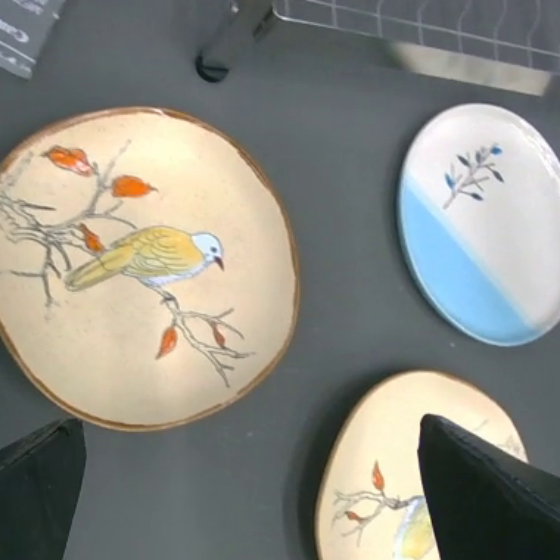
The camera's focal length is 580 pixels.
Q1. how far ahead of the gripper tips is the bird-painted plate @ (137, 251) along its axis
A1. about 204 millimeters

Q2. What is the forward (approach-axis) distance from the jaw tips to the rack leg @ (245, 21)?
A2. about 300 millimeters

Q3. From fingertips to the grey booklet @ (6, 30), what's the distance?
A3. about 322 millimeters

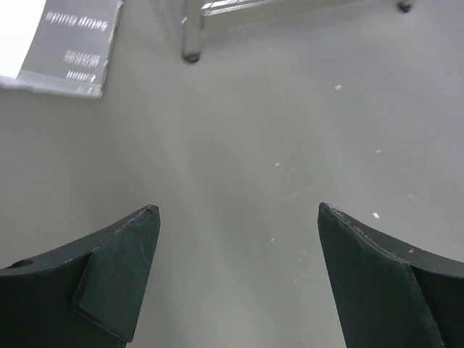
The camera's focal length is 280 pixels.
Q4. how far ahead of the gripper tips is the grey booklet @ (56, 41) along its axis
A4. about 258 millimeters

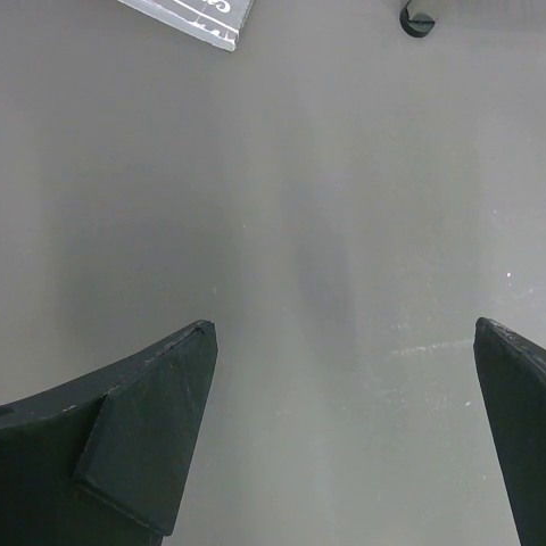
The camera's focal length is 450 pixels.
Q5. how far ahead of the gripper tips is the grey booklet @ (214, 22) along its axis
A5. about 190 millimeters

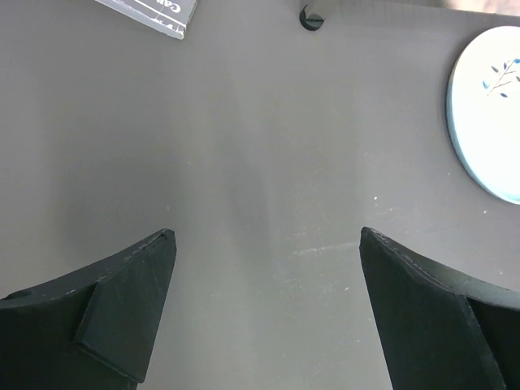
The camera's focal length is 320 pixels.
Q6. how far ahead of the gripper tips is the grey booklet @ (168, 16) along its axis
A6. about 193 millimeters

